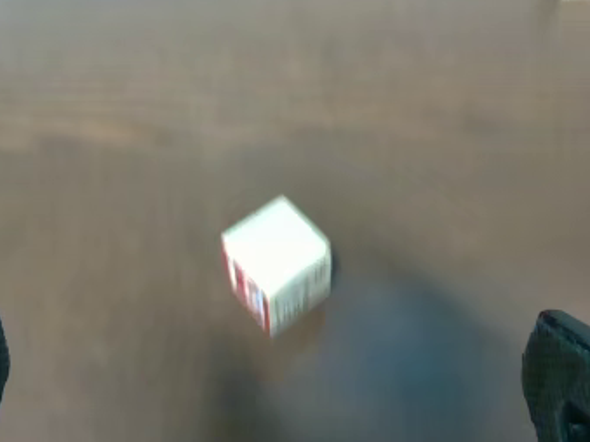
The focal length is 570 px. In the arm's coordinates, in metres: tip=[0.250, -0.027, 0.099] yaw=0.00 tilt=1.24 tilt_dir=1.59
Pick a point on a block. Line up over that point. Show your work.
Block: at (274, 244)
Where the gripper would land: below the image
Error right in the image ≈ 0.001 m
Error up in the image ≈ 0.078 m
Image right, in the arm's axes = (cos(yaw), sin(yaw)) = (cos(0.00), sin(0.00)) = (1.000, 0.000)
Image up, in the arm's axes = (-sin(yaw), cos(yaw)) = (0.000, 1.000)
Move = error right · image right + error up · image up = 0.001 · (1.000, 0.000) + 0.078 · (0.000, 1.000) = (0.001, 0.078) m
Target = tip + move = (0.250, -0.027) + (0.001, 0.078) = (0.251, 0.051) m
Length of the move = √(0.001² + 0.078²) = 0.078 m
Lined up to begin with (within 0.02 m)? 0.078 ≥ 0.02, so no
